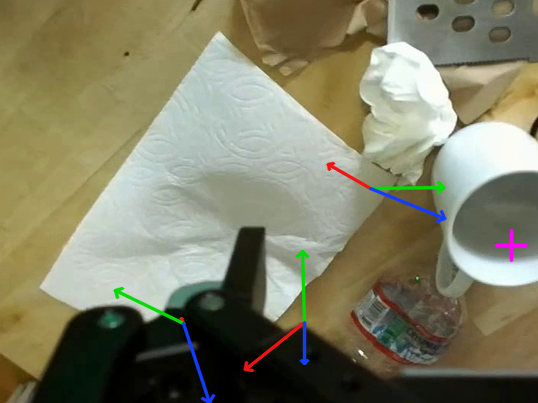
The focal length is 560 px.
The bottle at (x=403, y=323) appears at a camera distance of 16.6 inches.
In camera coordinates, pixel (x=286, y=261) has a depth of 17.7 inches.
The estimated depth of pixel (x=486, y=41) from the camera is 13.8 inches.
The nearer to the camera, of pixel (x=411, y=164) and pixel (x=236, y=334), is pixel (x=236, y=334).
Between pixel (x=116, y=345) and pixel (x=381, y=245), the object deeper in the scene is pixel (x=381, y=245).
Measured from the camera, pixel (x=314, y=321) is 19.2 inches away.
